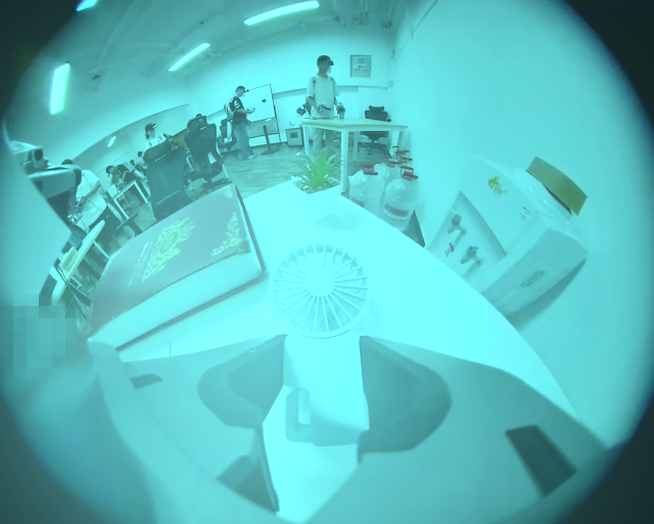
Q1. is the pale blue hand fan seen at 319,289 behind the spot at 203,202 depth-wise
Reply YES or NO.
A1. NO.

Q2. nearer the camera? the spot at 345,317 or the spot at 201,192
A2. The spot at 345,317.

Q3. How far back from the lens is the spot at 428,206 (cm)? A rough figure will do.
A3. 108 cm.

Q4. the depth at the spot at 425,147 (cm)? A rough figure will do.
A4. 108 cm.

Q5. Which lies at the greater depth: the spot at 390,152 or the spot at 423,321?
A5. The spot at 390,152.

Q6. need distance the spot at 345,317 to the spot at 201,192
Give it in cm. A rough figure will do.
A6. 322 cm.

